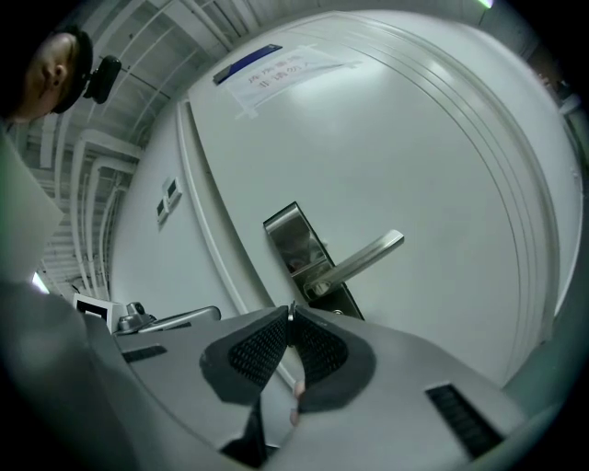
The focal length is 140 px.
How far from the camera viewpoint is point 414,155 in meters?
0.181

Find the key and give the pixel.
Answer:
(291, 311)

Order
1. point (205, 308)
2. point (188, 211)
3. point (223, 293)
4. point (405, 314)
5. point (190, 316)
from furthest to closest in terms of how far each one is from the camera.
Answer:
point (188, 211)
point (223, 293)
point (405, 314)
point (205, 308)
point (190, 316)

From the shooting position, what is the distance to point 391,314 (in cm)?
19.2

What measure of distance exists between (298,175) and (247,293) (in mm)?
263

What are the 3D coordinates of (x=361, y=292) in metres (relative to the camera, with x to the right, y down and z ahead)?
(0.110, 0.087, 0.207)

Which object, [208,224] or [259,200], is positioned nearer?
[259,200]

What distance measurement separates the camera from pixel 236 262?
291 millimetres

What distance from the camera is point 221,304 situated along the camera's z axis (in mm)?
333

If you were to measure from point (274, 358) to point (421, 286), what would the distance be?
248mm

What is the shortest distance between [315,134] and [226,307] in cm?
45.1

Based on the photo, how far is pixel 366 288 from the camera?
0.673 feet

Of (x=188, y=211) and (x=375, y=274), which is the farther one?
(x=188, y=211)

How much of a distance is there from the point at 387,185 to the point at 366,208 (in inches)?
2.19

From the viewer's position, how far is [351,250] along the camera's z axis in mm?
214

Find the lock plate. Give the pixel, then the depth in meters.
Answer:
(297, 242), 0.229 meters

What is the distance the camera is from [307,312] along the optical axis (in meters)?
0.090

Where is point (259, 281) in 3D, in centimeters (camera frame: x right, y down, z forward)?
(-6.9, 8.9, 27.5)

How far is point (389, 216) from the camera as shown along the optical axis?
198mm
